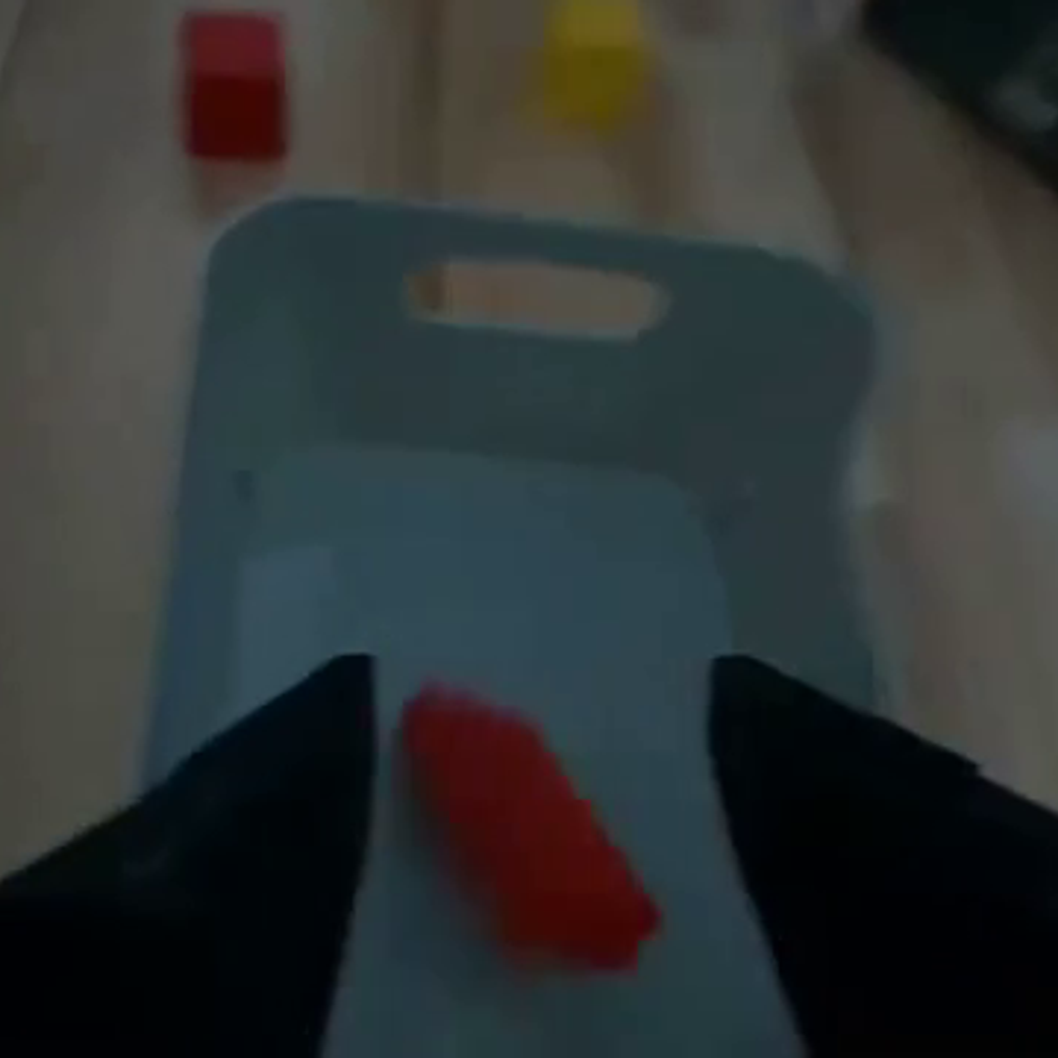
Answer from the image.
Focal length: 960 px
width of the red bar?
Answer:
I'd say 3.1 cm.
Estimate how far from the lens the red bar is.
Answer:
I'd estimate 18.7 cm.
